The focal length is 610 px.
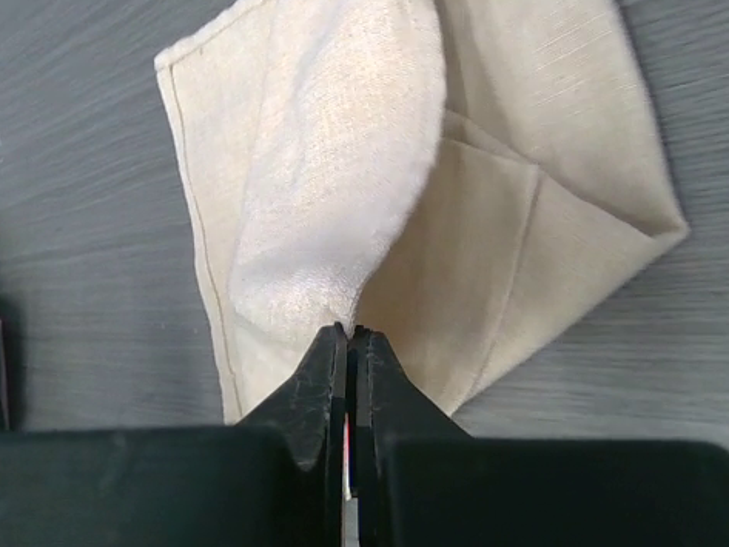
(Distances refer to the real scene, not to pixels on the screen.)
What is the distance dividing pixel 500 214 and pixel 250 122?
0.159 metres

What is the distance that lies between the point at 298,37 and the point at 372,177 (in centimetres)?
9.6

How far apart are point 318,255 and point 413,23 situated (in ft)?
0.305

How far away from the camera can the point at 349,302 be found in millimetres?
160

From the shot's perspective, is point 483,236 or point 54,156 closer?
point 483,236

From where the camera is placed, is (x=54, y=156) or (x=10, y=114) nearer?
(x=54, y=156)

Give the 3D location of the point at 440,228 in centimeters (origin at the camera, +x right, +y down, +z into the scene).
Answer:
(2.7, -1.6, 21.9)

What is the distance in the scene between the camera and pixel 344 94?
21.7 cm

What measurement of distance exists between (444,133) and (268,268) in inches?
3.20

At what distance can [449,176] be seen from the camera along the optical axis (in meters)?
0.218

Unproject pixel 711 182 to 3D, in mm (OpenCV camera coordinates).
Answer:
(108, -28, 187)

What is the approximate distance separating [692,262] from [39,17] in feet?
1.575

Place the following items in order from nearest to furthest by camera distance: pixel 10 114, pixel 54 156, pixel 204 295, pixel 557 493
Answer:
pixel 557 493 → pixel 204 295 → pixel 54 156 → pixel 10 114

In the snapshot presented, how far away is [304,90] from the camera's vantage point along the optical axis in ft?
0.761

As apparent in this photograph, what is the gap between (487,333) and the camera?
0.223 metres

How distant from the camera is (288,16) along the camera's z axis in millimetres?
265

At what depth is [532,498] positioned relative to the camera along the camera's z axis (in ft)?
0.105

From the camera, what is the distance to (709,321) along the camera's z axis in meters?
0.189

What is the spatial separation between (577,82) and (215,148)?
8.01 inches

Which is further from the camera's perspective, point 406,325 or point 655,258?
point 406,325

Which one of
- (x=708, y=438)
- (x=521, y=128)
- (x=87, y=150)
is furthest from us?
(x=87, y=150)

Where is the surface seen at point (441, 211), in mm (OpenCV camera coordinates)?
(28, -22, 218)

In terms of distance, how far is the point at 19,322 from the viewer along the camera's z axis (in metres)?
0.515
